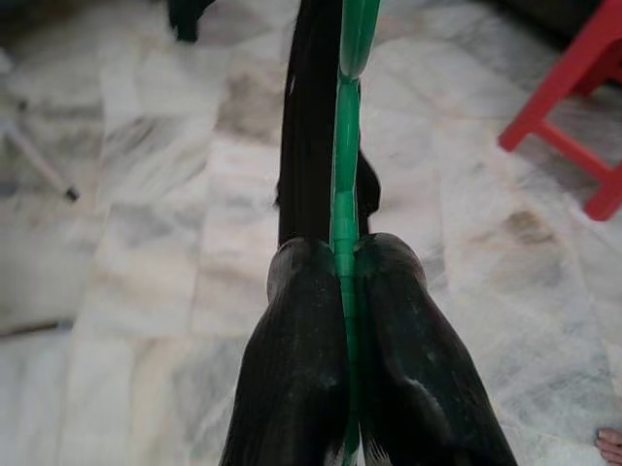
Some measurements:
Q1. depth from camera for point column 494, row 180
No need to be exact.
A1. approx. 104cm

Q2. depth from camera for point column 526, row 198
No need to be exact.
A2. approx. 101cm

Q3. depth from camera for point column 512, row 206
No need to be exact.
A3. approx. 100cm

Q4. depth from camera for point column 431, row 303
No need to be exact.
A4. approx. 7cm

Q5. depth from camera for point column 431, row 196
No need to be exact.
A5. approx. 101cm

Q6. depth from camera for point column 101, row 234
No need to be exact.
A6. approx. 96cm

